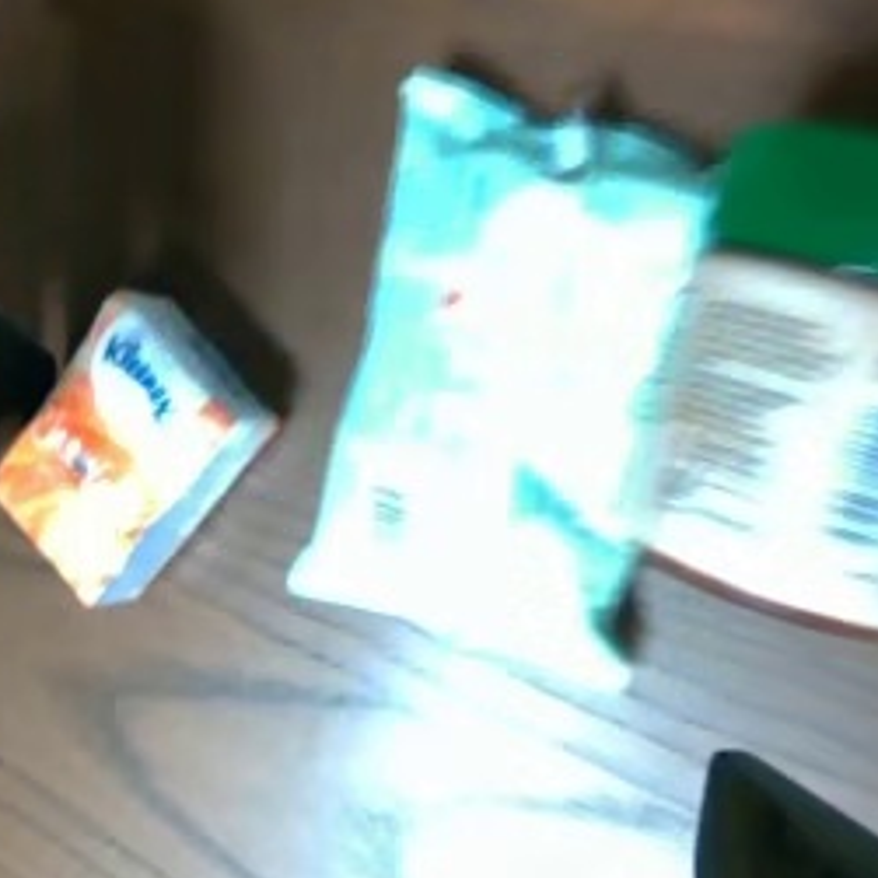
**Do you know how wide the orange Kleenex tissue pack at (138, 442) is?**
~2.0 inches

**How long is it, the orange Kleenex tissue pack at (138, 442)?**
~2.9 inches

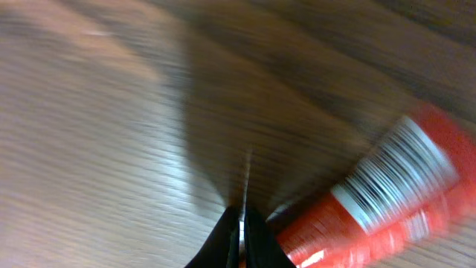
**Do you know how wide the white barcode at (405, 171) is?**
~1.4 inches

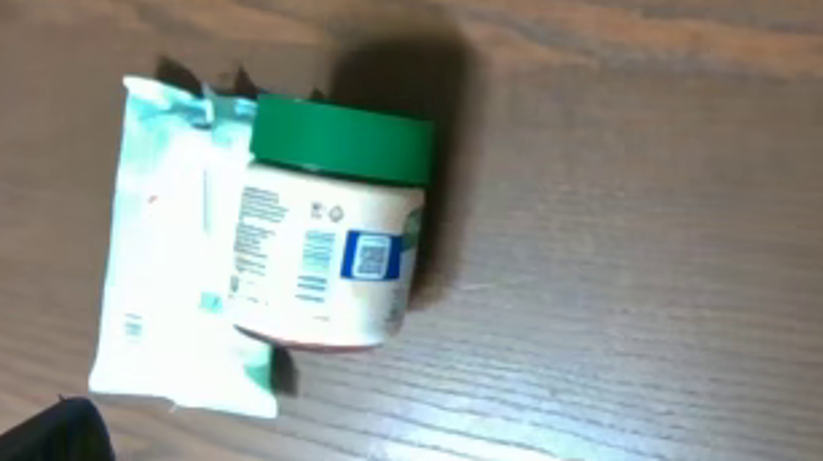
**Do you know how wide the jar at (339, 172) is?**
~2.4 inches

